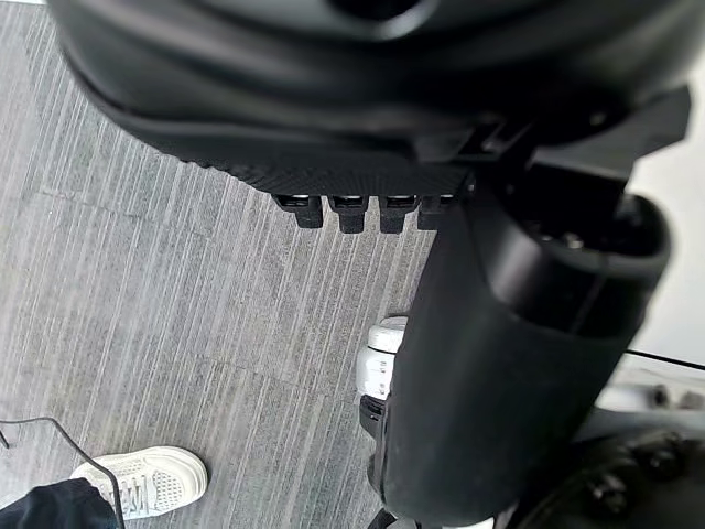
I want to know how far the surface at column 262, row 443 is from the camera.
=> Around 614 mm
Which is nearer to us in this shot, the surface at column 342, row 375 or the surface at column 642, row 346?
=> The surface at column 642, row 346
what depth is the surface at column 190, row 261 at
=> Around 618 mm
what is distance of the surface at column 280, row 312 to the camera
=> Around 608 mm
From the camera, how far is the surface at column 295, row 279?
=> Around 605 mm
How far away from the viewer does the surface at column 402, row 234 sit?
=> Around 596 mm
